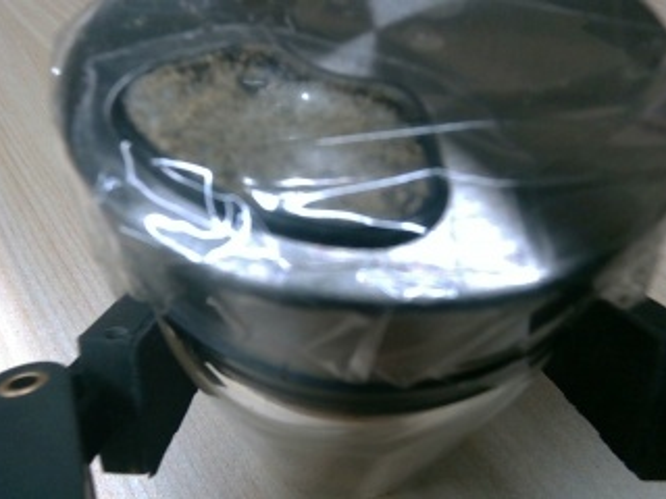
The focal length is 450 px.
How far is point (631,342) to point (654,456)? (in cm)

1.8 cm

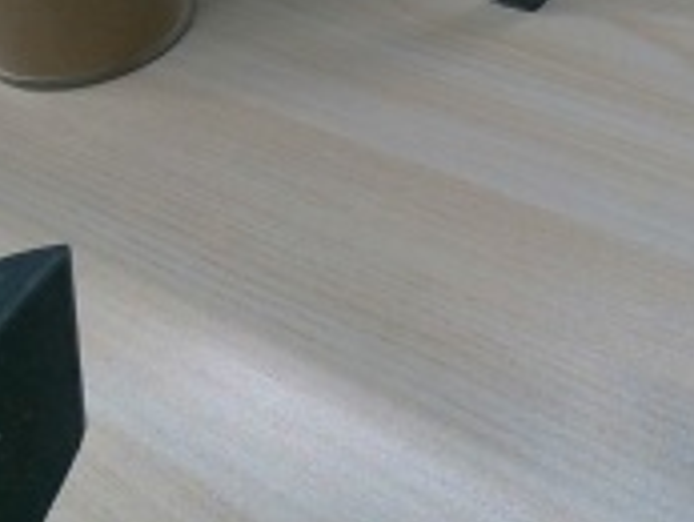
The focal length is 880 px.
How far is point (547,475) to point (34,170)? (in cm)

12.3 cm

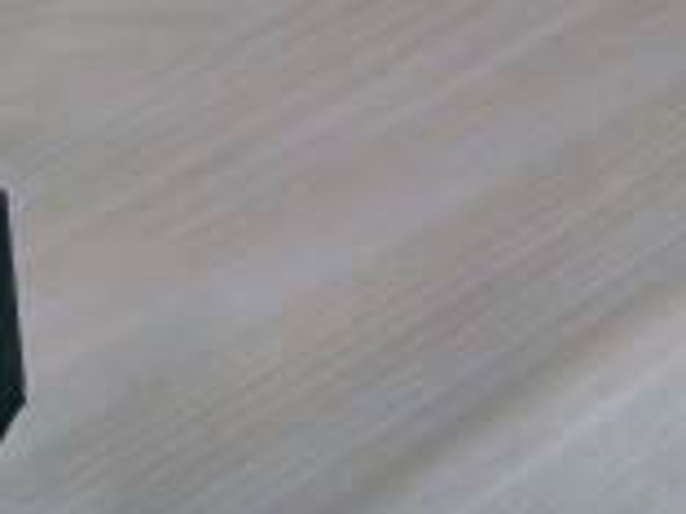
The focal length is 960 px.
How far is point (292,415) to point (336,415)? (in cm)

0.8 cm

